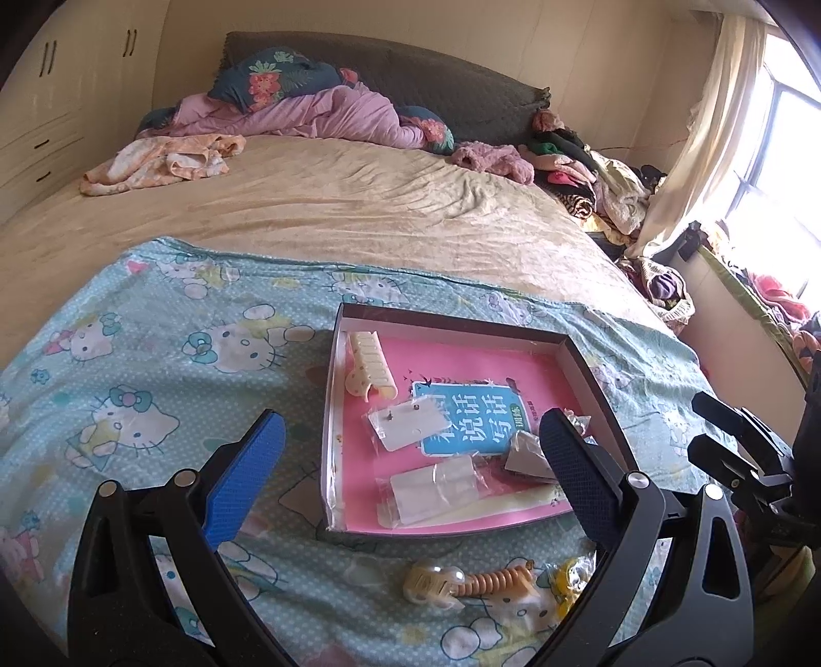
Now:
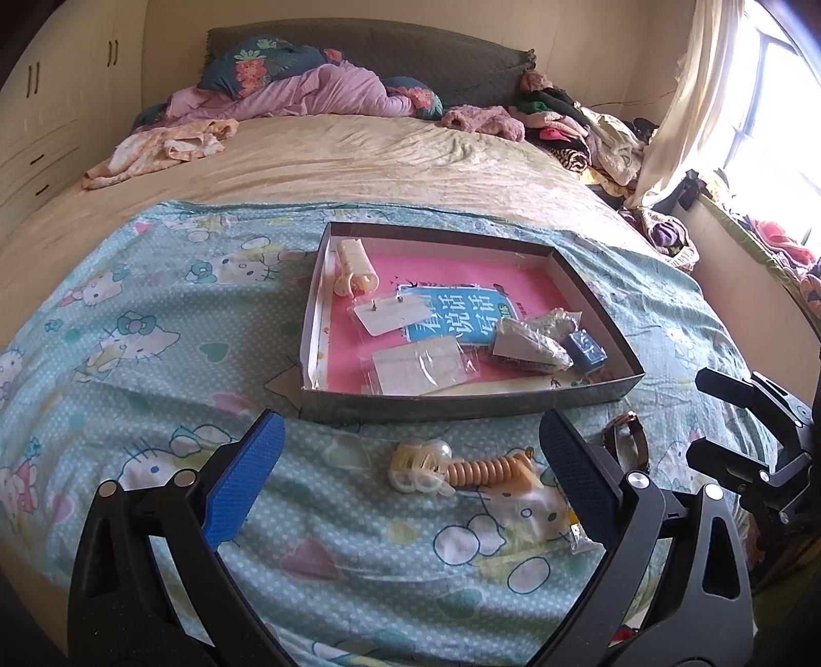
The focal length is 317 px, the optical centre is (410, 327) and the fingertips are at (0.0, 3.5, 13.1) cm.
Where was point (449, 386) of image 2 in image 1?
[462, 505]
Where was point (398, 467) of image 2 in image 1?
[413, 586]
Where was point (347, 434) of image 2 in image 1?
[365, 556]
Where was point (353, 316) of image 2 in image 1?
[367, 424]
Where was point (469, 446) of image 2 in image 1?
[476, 559]
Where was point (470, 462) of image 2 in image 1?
[477, 574]
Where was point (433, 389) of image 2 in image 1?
[447, 509]
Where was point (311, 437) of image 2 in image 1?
[331, 560]
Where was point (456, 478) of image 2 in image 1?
[464, 589]
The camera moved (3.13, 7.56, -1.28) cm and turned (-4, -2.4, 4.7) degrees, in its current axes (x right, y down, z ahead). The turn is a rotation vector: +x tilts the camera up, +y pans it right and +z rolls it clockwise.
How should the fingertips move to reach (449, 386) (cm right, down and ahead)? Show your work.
Same point in image 1: (462, 505)
Lens distortion: too large to triangulate
Estimated depth ≈ 24.0 cm
Right of the camera = (x - centre x) * depth / focal length = (449 - 410) * 24.0 / 317 = 3.0 cm
Down from the camera = (y - centre y) * depth / focal length = (386 - 327) * 24.0 / 317 = 4.5 cm
Offset = (right, down, depth) - fingertips = (3.0, 4.5, 24.0) - (0.0, 3.5, 13.1) = (3.0, 1.0, 10.9) cm
Between the fingers? no
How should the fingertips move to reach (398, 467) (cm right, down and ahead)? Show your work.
Same point in image 1: (413, 586)
Lens distortion: too large to triangulate
Estimated depth ≈ 18.4 cm
Right of the camera ≈ -0.8 cm
Down from the camera ≈ 8.7 cm
Offset = (right, down, depth) - fingertips = (-0.8, 8.7, 18.4) - (0.0, 3.5, 13.1) = (-0.8, 5.2, 5.3) cm
Between the fingers? no
